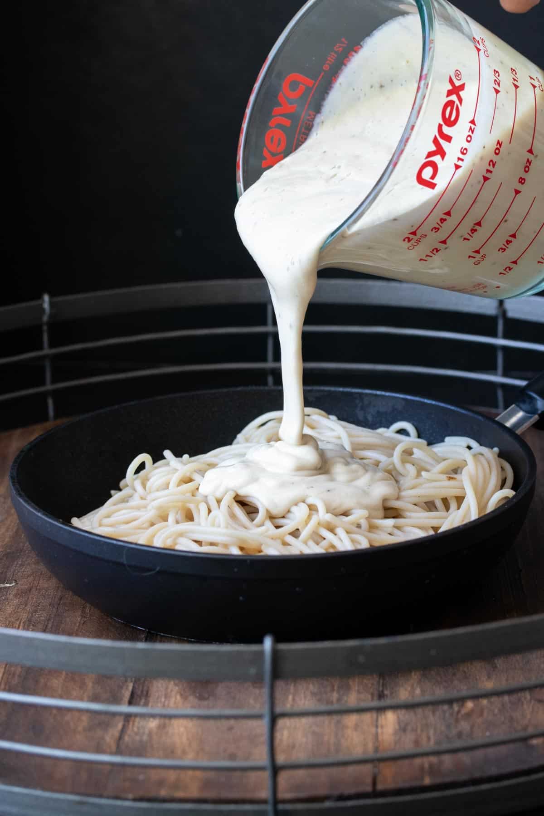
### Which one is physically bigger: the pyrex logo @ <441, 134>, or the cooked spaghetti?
The cooked spaghetti.

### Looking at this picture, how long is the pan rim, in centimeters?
23.8 centimetres.

